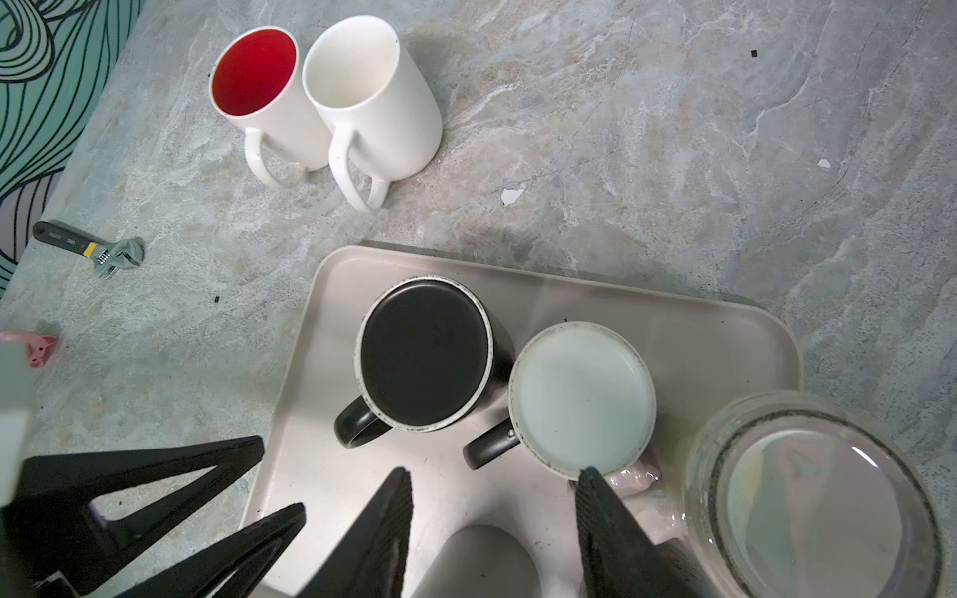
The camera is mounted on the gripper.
<question>Viewing this photo on a small screen that starts at the top and scrolls down, which of the black mug at (433, 347) or the white mug at (364, 65) comes into view first?</question>
<answer>the white mug</answer>
<question>For which would a laser rangefinder at the camera measure a longer light flight time: the white mug at (364, 65) or the black handle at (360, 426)?</question>
<answer>the white mug</answer>
